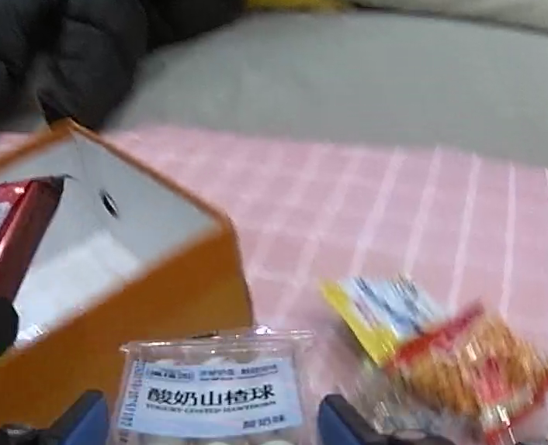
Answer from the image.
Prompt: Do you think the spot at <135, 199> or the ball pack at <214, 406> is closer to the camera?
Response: ball pack at <214, 406>

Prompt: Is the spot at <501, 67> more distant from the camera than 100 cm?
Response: nope

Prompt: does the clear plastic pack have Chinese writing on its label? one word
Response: Yes

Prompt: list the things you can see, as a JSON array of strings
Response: ["orange box with white inside", "clear pack of yogurt coated hawthorn balls", "red and orange snack packet", "yellow and white packet", "shiny red item", "pink checked cloth", "black puffy fabric", "gripper fingers"]

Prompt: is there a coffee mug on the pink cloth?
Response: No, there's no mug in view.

